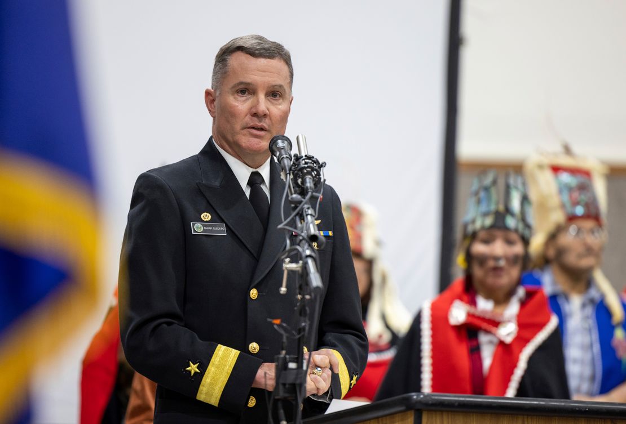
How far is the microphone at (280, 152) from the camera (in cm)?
740.4
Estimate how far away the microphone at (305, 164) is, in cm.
735.0
